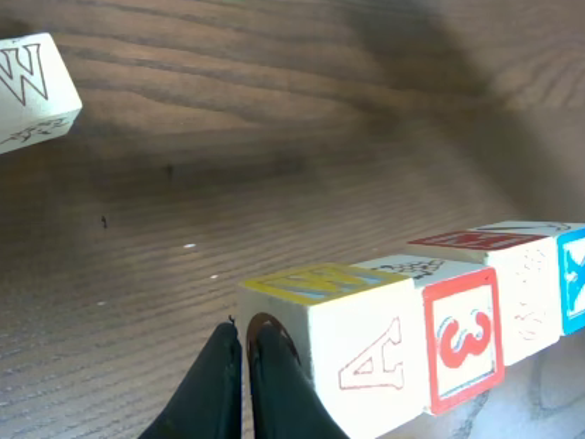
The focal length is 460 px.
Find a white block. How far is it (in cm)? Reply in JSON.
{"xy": [17, 95], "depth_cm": 14.8}
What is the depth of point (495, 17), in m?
0.42
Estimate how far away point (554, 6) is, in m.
0.52
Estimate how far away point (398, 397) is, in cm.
8.9
